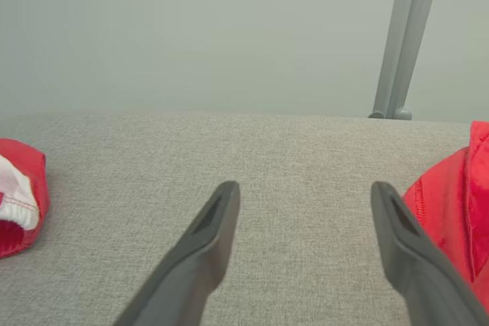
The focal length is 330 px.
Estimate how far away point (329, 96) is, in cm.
67.9
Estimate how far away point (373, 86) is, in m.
0.667
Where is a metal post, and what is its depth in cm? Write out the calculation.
Location: (401, 37)
Edge pixels: (389, 26), (423, 33)
Apparent span = √((423 − 389)² + (33 − 26)²) = 35 px
True span ≈ 6.8 cm
Distance = focal length × true span ÷ apparent span = 330 × 6.8 ÷ 35 = 64.1 cm
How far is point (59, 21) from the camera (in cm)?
59.4
